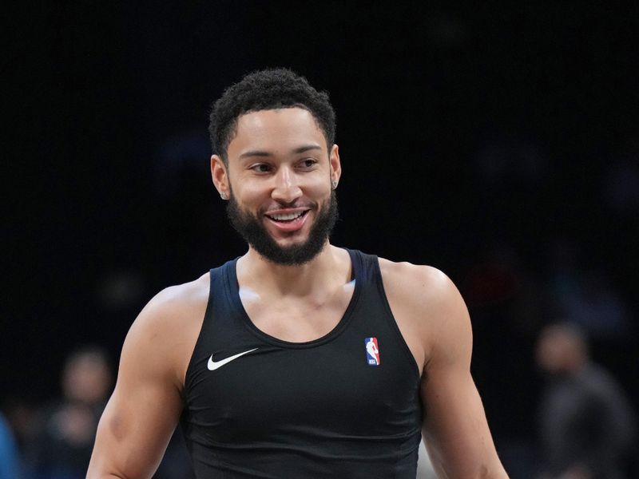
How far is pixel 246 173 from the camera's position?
5.84 m

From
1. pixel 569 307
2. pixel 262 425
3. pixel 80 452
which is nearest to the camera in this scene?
pixel 262 425

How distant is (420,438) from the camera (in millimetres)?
6074

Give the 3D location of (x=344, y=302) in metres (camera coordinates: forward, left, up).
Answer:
(5.93, -0.07, -0.17)

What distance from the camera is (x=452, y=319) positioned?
595 centimetres

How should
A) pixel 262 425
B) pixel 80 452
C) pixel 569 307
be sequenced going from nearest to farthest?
1. pixel 262 425
2. pixel 80 452
3. pixel 569 307

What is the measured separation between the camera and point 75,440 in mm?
13539

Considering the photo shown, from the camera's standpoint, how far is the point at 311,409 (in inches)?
221

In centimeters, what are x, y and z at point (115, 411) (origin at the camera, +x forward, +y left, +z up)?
(590, 54, -46)

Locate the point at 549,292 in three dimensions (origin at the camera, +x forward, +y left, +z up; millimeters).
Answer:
(16125, -1661, -384)

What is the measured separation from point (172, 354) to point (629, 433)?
8.17 m

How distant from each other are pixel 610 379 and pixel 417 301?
864cm

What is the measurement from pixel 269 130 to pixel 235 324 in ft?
1.69

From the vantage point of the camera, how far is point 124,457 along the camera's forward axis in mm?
5918

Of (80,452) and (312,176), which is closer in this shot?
(312,176)

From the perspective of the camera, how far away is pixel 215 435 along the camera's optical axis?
5727mm

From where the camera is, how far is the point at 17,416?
52.1 feet

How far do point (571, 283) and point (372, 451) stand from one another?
10630mm

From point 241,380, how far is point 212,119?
87 centimetres

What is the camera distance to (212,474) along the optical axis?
18.9 feet

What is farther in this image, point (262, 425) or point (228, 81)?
point (228, 81)

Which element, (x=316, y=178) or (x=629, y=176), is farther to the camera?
(x=629, y=176)

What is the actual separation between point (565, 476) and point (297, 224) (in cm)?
791
